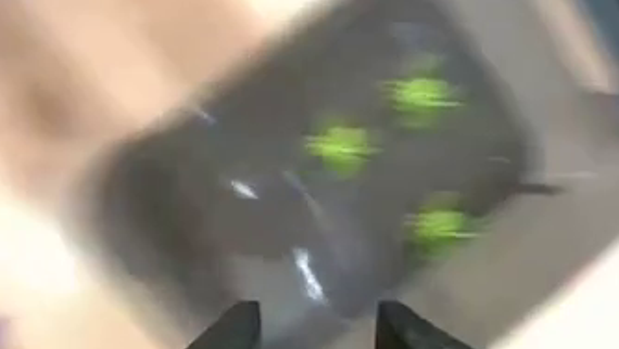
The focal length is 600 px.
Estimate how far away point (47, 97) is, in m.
0.265
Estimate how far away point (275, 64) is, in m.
0.278
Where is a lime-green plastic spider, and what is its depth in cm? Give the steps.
Pixel: (341, 147)
Edge pixels: (323, 129), (364, 164)
Span in pixels = sqrt((364 - 323)^2 + (164 - 129)^2) = 54 px
Real span ≈ 2.5 cm
Depth = focal length * real span / span in pixels = 600 * 2.5 / 54 = 27.8 cm
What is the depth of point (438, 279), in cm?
29.7
